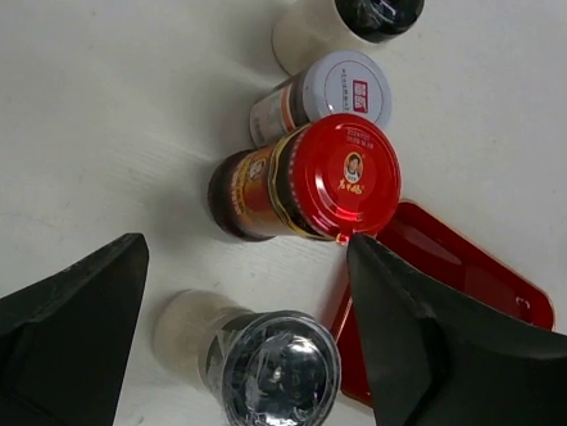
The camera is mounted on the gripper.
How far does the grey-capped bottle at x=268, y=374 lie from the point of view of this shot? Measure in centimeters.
22.9 cm
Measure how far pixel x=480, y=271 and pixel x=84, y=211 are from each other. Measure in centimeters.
36.1 cm
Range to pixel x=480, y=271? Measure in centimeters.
48.4 cm
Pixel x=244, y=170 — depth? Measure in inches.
12.0 in
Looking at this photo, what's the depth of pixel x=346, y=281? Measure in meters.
0.414 m
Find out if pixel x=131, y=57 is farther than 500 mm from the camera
No
